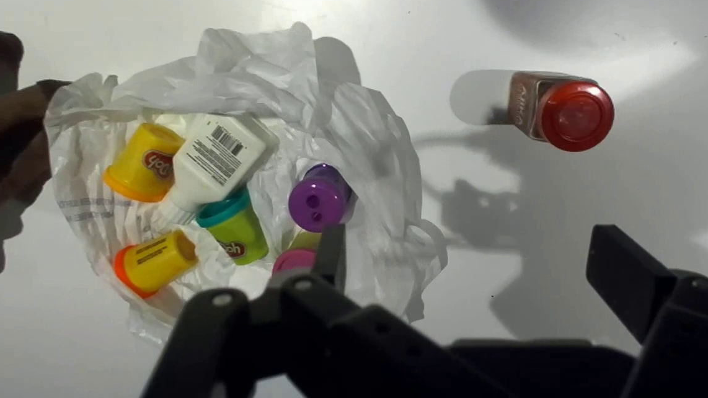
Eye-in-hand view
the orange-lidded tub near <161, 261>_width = 43 millimeters
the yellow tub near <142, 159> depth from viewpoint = 379 millimeters
